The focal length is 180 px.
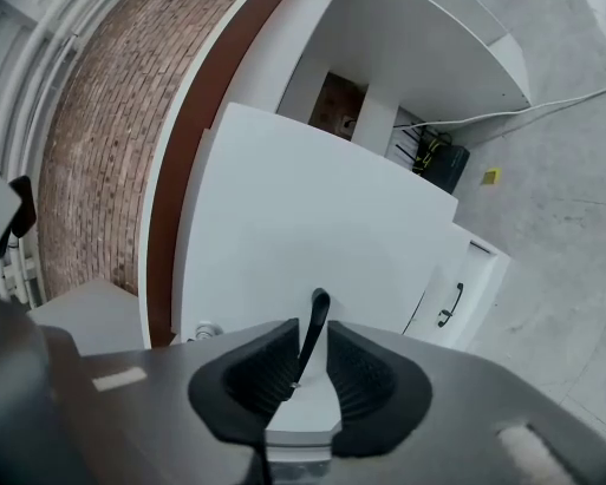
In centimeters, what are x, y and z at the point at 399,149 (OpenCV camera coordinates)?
(42.1, -40.6, 66.4)

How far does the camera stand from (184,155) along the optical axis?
0.566 feet

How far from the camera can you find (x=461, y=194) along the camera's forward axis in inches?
20.32

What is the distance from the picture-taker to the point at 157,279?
19.0 centimetres

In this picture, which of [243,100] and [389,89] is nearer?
[243,100]

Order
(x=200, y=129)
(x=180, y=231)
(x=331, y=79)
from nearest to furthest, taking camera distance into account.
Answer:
1. (x=200, y=129)
2. (x=180, y=231)
3. (x=331, y=79)

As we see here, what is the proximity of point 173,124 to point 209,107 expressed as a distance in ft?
0.218

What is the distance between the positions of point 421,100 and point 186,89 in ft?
2.579

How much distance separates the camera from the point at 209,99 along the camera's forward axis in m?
0.166

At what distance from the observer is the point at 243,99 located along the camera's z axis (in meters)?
0.187

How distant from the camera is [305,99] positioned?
56.6cm

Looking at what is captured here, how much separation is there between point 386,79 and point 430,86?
0.159m

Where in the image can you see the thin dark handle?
(315,320)

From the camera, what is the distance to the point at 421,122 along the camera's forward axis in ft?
2.046

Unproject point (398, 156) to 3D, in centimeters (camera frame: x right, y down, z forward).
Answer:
(41.5, -37.4, 67.2)

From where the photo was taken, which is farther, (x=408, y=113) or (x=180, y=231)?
(x=408, y=113)

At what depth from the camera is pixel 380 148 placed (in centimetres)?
59.6

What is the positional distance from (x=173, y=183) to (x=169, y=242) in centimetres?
7.5
